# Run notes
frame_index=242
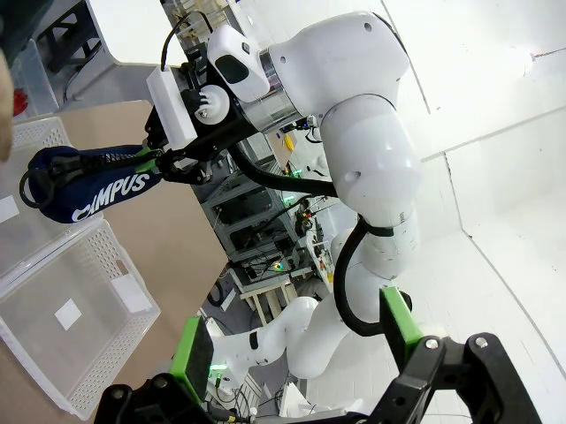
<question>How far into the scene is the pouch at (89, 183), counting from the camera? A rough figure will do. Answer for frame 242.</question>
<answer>0.3 m</answer>
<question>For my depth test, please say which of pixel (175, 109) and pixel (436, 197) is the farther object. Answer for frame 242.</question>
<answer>pixel (436, 197)</answer>
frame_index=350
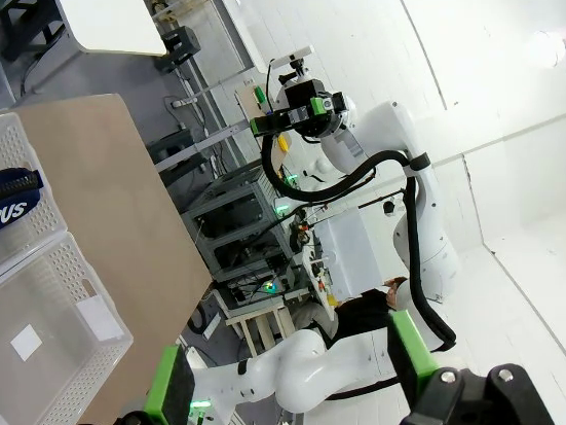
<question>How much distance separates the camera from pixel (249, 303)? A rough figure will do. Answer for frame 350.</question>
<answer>2.8 m</answer>
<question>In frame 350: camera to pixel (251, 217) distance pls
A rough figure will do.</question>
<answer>2.6 m</answer>
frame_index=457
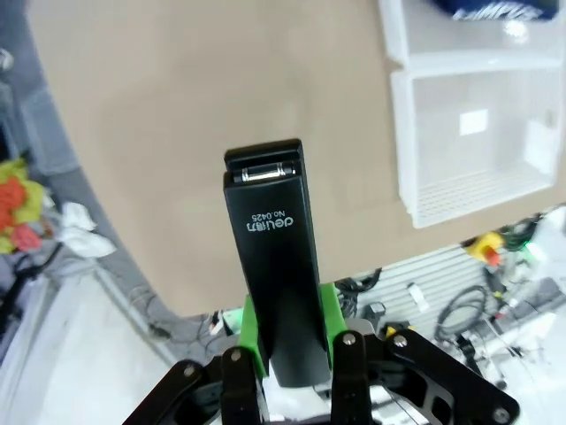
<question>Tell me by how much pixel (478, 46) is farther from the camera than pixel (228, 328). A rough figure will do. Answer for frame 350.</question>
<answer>0.7 m</answer>
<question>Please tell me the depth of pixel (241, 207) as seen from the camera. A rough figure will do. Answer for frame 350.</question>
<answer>2.6 m</answer>
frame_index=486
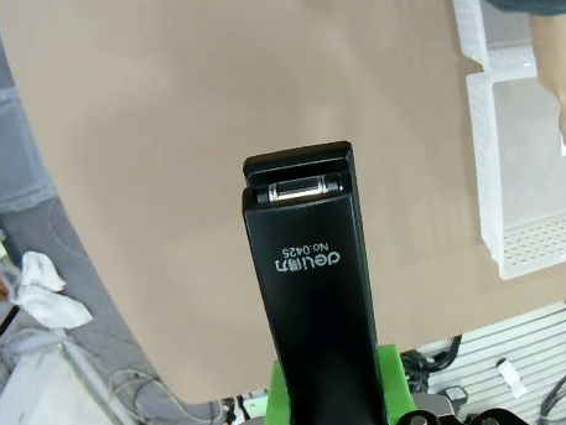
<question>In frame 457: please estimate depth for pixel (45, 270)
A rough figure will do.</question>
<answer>1.5 m</answer>
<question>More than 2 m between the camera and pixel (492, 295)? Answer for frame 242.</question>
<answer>yep</answer>
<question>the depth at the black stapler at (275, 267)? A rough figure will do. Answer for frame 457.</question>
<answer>0.1 m</answer>
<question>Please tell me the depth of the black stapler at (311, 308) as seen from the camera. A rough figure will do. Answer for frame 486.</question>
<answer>0.1 m</answer>
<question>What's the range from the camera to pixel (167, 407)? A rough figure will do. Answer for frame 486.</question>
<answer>1.8 m</answer>
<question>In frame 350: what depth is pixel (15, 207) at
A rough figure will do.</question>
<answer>0.4 m</answer>
